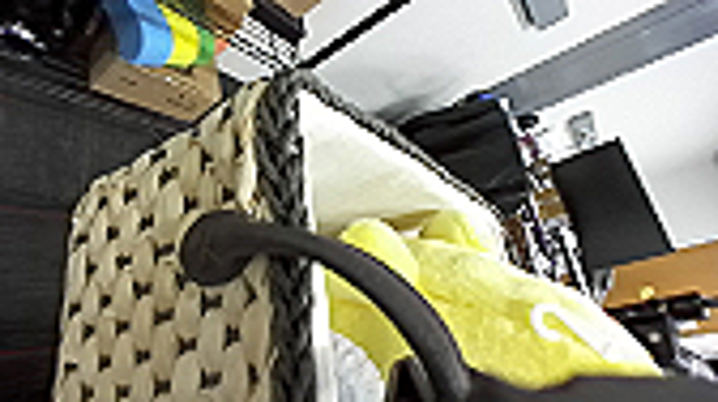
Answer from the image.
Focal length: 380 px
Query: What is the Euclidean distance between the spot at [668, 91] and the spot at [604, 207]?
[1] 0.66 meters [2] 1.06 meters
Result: [2] 1.06 meters
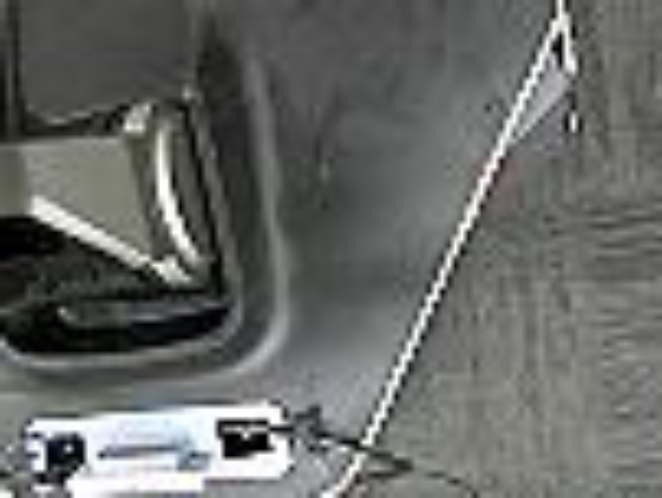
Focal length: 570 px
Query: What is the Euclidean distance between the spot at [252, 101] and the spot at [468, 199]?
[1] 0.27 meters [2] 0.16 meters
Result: [2] 0.16 meters
